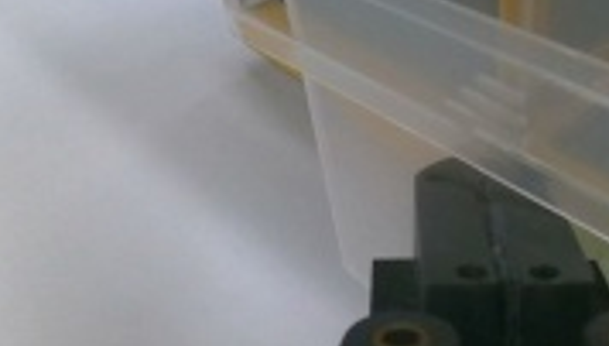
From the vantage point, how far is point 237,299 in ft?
0.678

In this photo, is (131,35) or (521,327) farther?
(131,35)

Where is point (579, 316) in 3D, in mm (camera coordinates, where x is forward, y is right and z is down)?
(75, 29, 15)

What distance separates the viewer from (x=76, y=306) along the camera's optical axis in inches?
8.49

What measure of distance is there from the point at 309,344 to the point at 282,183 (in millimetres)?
65

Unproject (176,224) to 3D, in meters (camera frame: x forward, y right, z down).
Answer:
(0.235, -0.038, 0.016)

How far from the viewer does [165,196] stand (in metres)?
0.247

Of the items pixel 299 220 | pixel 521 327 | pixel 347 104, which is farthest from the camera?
pixel 299 220

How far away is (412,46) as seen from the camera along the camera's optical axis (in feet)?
0.290

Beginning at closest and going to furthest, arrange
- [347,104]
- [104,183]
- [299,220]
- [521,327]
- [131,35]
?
[521,327], [347,104], [299,220], [104,183], [131,35]

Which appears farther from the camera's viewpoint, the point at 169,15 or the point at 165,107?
the point at 169,15

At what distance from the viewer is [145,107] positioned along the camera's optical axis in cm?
29.0

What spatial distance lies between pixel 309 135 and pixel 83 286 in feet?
0.284

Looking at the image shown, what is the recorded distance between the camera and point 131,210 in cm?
24.4

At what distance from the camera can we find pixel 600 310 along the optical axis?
0.077 m

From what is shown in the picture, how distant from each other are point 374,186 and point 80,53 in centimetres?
22.4

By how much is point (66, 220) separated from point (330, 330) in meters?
0.100

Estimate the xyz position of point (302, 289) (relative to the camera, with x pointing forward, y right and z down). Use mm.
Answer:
(205, 0, 32)

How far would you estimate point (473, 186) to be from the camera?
3.86 inches

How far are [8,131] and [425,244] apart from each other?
0.242m

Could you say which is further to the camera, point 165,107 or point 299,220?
point 165,107

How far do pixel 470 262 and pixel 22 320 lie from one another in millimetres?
167

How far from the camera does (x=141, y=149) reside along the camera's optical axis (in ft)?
0.883
